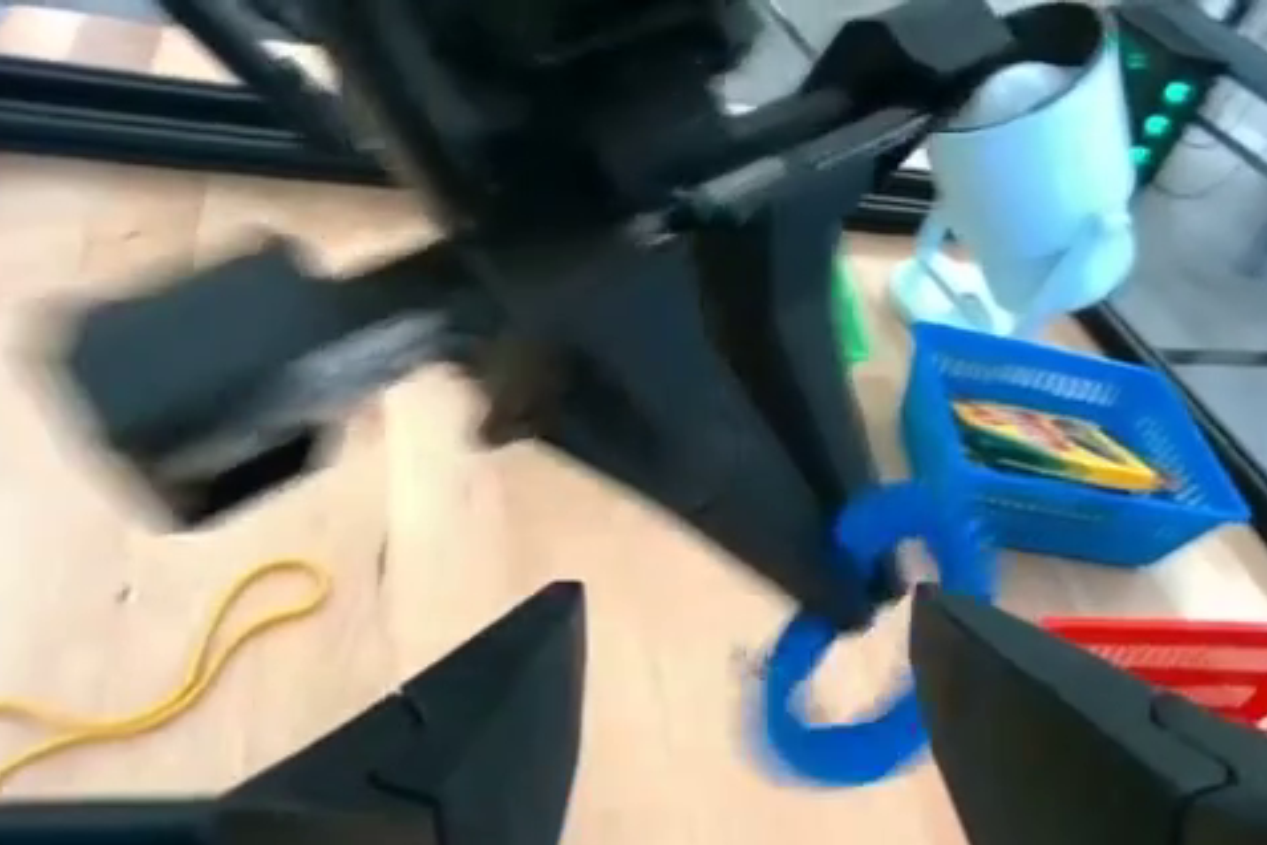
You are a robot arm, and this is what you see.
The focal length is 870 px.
Width-wise, the blue basket seen at (1050, 516) comes in at 160 millimeters.
